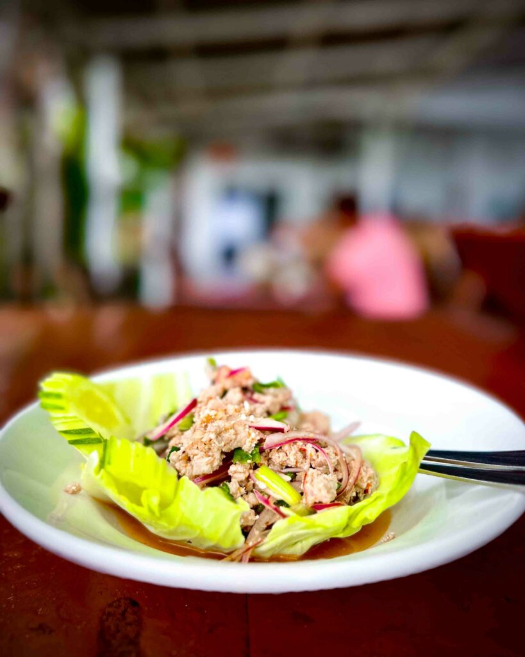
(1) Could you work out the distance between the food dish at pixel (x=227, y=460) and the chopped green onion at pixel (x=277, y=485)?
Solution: 3.3 cm
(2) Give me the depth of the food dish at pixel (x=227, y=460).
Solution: 33.9 cm
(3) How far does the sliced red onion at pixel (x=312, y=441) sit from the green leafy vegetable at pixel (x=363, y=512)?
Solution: 4.5 cm
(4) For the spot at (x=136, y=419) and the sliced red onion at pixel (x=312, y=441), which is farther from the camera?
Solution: the spot at (x=136, y=419)
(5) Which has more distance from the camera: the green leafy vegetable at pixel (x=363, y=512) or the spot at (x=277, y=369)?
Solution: the spot at (x=277, y=369)
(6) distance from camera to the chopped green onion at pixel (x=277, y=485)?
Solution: 31.5 cm
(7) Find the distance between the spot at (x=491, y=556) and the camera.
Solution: 30.5 cm
